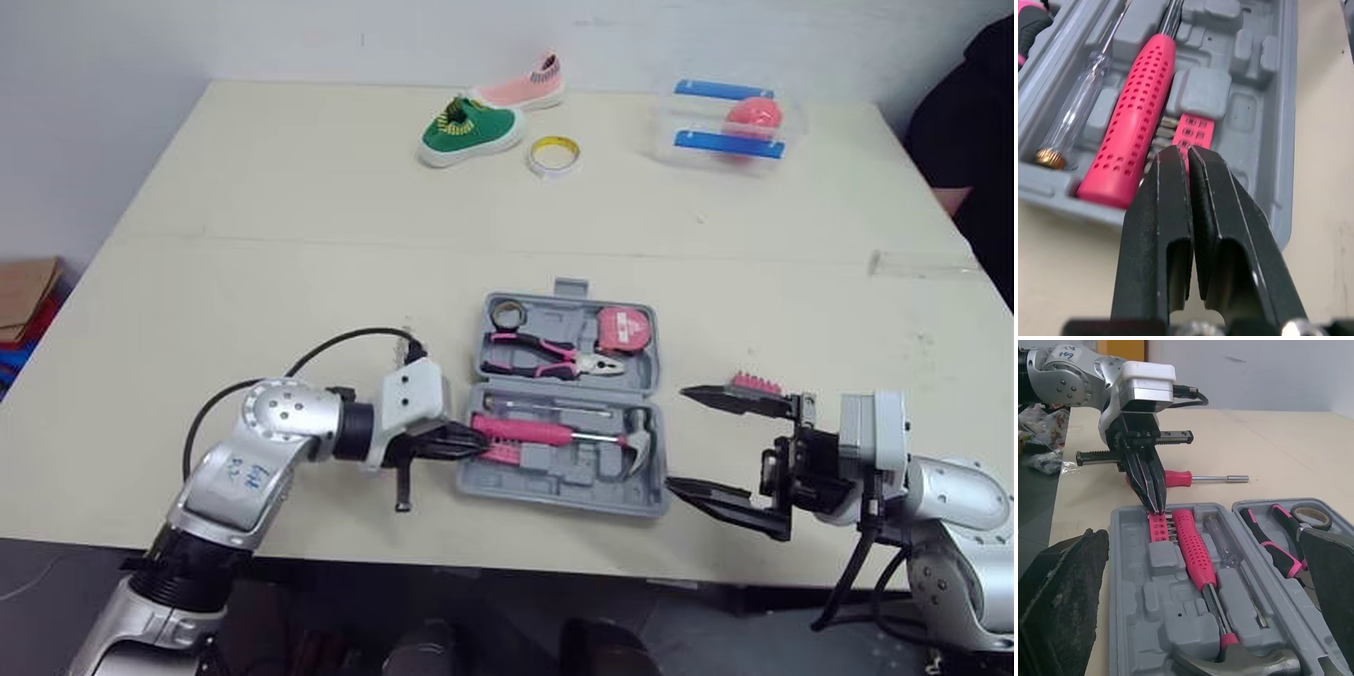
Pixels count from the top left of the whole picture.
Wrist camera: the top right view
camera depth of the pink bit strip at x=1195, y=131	0.122m
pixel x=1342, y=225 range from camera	0.134m
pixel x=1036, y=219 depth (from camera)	0.117m
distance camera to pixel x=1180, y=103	0.125m
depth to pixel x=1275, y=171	0.116m
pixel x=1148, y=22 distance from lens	0.151m
